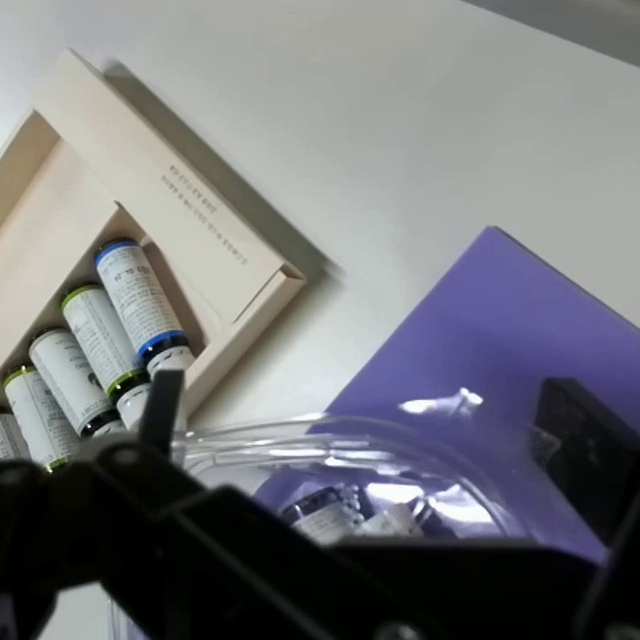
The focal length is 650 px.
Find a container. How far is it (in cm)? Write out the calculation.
Position in the image: (50, 436)
Endpoints: (19, 427), (58, 404)
Size in the image = √((58 - 19)² + (427 - 404)²) = 45 px
Physical size ≈ 2.3 cm
Distance from the camera = focal length · physical size / size in the image = 650 · 2.3 / 45 = 33.2 cm
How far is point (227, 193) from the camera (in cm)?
31.0
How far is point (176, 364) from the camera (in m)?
0.28
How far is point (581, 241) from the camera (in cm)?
23.0
